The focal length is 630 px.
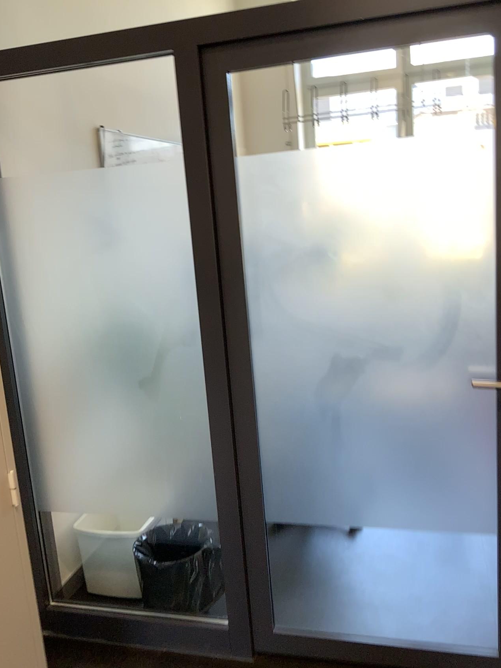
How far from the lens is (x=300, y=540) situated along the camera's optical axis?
2.95m

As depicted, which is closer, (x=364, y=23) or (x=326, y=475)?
(x=364, y=23)

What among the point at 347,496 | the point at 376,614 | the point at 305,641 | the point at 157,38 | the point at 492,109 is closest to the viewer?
the point at 492,109

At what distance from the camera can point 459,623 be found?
2.33 meters

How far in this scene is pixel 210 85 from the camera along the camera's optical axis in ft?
6.22

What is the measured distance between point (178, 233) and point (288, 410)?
27.0 inches

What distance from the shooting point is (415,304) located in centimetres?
192

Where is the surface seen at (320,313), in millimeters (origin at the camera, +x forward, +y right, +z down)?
(2000, 222, -66)

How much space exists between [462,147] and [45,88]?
1751mm

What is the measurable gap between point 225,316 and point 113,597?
1.29m

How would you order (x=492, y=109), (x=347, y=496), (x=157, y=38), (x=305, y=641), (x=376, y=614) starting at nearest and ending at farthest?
(x=492, y=109), (x=157, y=38), (x=347, y=496), (x=305, y=641), (x=376, y=614)

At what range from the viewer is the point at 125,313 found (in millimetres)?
2153

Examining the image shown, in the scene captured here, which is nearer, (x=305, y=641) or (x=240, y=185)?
(x=240, y=185)

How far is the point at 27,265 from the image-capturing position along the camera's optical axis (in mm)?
2244

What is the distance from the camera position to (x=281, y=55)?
1817mm

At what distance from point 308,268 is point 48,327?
3.18 feet

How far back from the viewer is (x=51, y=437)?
237 cm

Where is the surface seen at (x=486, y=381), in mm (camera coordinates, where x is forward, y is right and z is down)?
(1857, 690, 138)

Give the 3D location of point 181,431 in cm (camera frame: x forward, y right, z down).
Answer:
(221, -24, 34)

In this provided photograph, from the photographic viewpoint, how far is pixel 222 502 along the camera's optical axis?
7.22 ft

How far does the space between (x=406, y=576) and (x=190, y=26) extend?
2220 mm

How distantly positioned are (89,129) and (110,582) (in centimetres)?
200

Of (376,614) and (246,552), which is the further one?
(376,614)
